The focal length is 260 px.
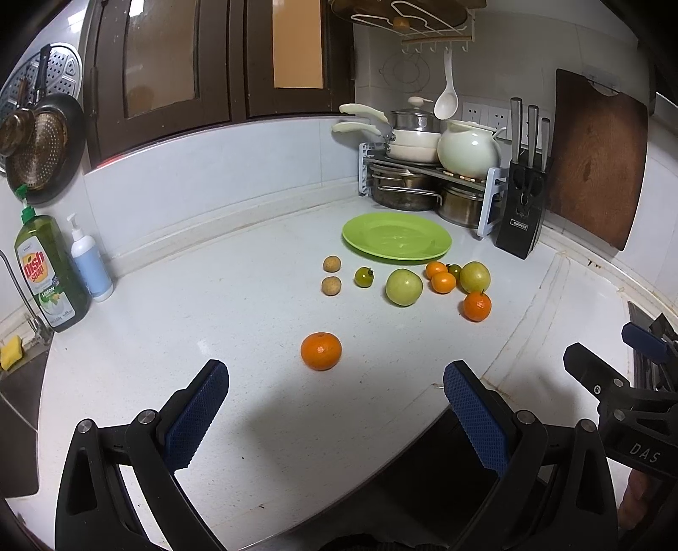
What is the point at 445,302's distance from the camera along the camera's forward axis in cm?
35.5

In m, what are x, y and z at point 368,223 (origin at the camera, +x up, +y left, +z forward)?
(0.145, -0.071, 0.564)

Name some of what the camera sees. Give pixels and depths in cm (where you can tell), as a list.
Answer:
- knife block (523, 212): 42.8 cm
- pot rack (492, 201): 47.2 cm
- pump bottle (89, 263)
- green plate (396, 235): 52.7 cm
- lone orange (321, 351): 25.6 cm
- leaning wooden board (598, 157)

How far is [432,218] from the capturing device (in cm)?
63.4

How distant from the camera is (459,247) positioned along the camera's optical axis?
1.639ft

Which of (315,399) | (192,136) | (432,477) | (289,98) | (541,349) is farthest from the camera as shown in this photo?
(289,98)

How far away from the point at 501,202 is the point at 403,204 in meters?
0.264

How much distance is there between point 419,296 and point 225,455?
0.977 feet

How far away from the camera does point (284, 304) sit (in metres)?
0.360

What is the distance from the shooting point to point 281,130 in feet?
1.778

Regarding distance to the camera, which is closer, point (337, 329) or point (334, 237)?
point (337, 329)

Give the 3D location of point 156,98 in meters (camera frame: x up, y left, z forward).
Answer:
(0.432, 0.410, 0.366)

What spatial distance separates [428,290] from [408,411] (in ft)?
0.683

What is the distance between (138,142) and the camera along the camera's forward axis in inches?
15.33

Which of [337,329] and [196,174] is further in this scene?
[196,174]

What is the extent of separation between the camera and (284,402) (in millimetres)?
237

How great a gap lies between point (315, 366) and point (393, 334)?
0.109 metres

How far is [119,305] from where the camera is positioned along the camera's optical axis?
358 mm
